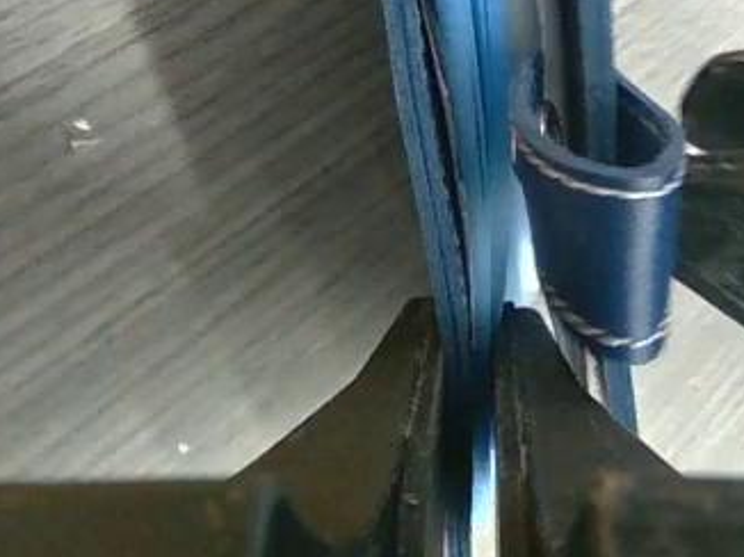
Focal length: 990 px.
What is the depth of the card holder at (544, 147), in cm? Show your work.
Real span ≈ 3.0 cm
Edges: (406, 148), (667, 114)
Span in pixels = √((667 − 406)² + (148 − 114)²) = 263 px
Depth = focal length × real span / span in pixels = 990 × 3.0 / 263 = 11.3 cm
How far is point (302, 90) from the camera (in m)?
0.153
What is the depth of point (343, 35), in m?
0.156
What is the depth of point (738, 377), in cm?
27.6
